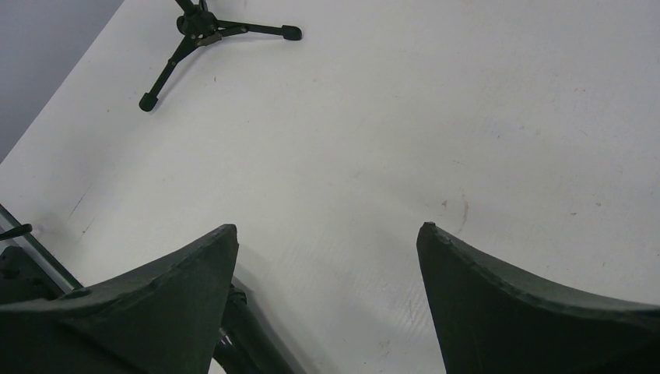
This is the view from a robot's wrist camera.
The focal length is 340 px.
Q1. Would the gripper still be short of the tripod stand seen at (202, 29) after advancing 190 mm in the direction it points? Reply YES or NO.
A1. YES

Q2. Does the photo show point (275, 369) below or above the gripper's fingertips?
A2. Below

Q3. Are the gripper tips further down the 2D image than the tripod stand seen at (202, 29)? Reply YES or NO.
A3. YES

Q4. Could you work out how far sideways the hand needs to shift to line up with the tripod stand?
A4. Left 150 mm

